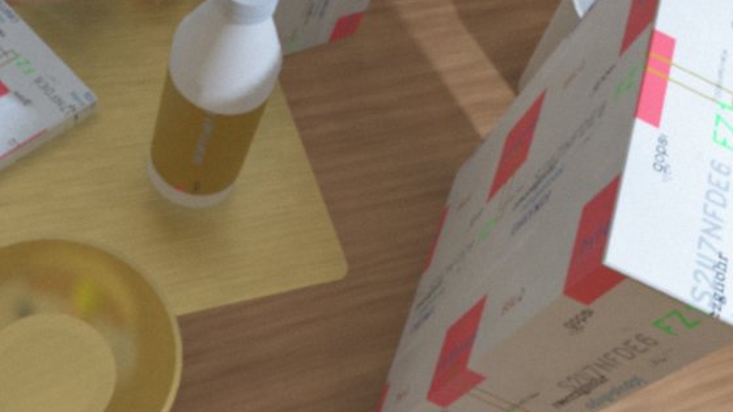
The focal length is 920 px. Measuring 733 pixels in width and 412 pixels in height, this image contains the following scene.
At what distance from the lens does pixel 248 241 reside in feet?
1.78

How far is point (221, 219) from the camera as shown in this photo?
0.55 meters

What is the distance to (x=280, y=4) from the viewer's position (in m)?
0.56

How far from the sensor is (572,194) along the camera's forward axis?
14.27 inches

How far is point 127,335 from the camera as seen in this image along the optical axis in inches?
18.94

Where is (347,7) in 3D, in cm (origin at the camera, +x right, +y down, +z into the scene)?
(-1.3, -13.0, 60.6)

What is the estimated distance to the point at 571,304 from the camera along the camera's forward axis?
0.33 m

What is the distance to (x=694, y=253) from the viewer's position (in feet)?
1.03

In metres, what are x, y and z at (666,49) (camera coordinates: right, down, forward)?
(0.114, -0.060, 0.358)

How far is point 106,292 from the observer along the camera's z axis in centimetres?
48.2
